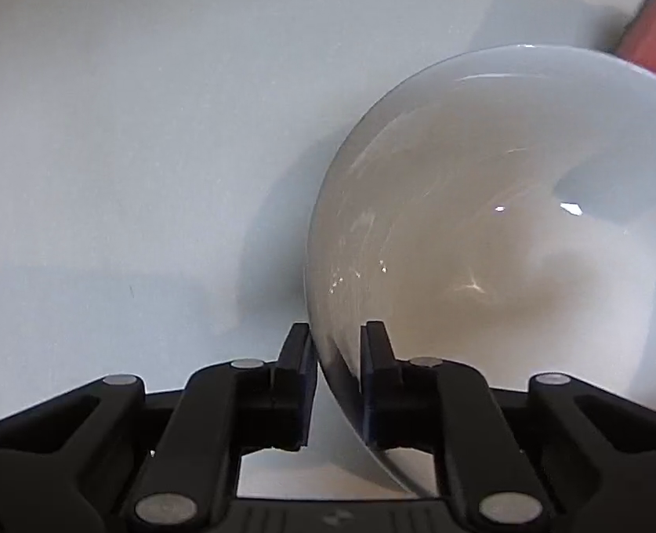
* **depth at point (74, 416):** 83 mm
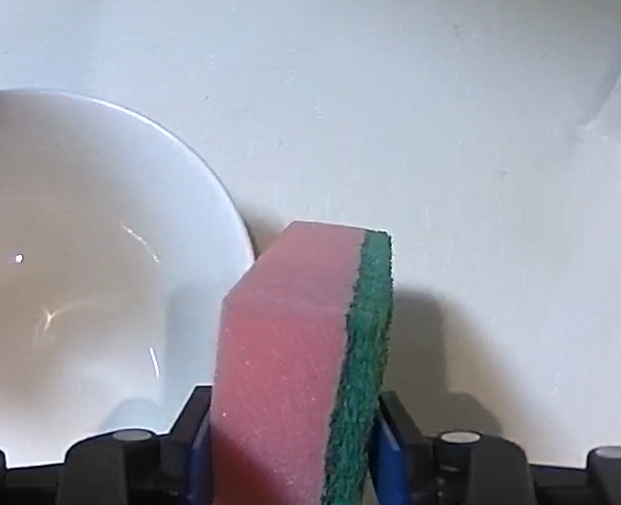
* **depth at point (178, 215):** 206 mm
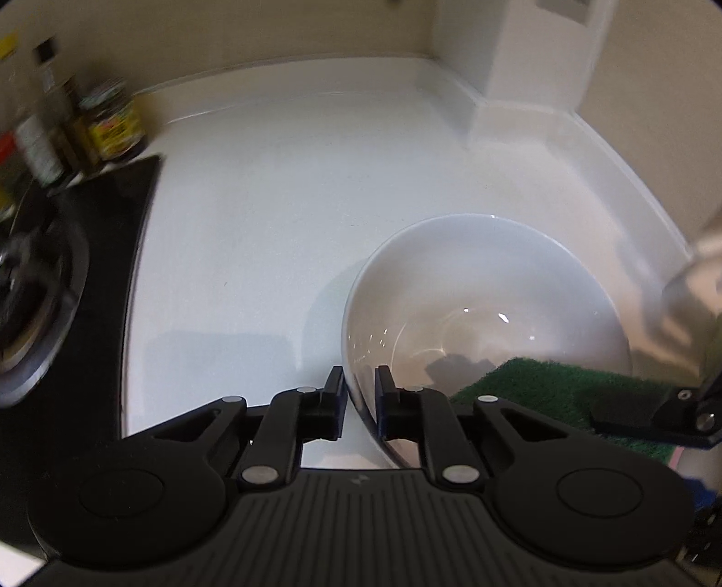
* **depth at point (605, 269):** 270 mm
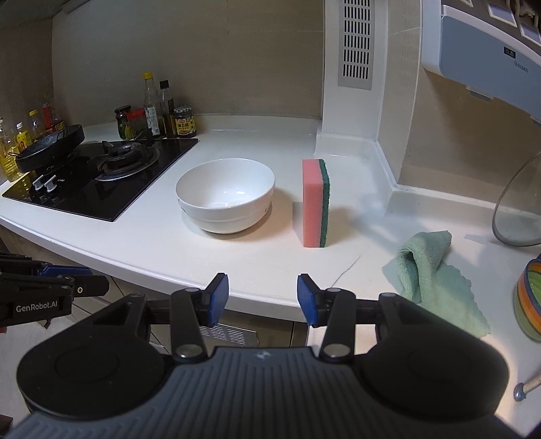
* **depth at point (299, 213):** 430 mm
